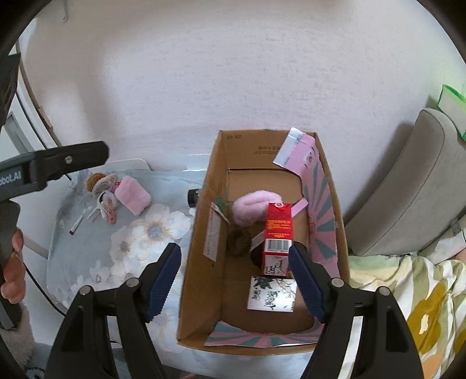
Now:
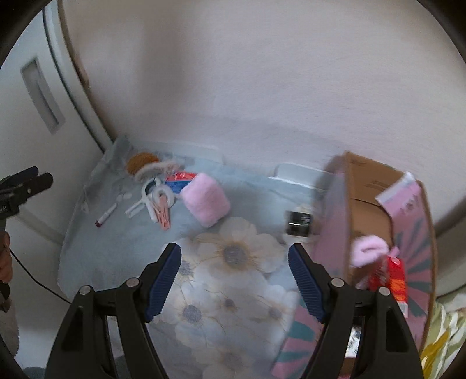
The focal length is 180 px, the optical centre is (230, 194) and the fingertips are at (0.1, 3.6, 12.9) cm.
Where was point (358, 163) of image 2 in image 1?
[234, 137]
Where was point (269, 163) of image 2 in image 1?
[178, 159]
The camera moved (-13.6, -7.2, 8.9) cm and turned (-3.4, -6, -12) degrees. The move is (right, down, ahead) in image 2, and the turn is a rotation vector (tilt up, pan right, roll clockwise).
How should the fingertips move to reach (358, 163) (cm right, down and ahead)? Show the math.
In image 1: (234, 137)
Lens distortion: too large to triangulate
Estimated depth ≈ 22.9 cm
Right of the camera ≈ 20.1 cm
Down from the camera ≈ -5.0 cm
From the fingertips = (right, down, depth) - fingertips = (20.1, -5.0, 22.9) - (0.1, 3.6, 12.9) = (20.0, -8.6, 10.0) cm
Between the fingers? no
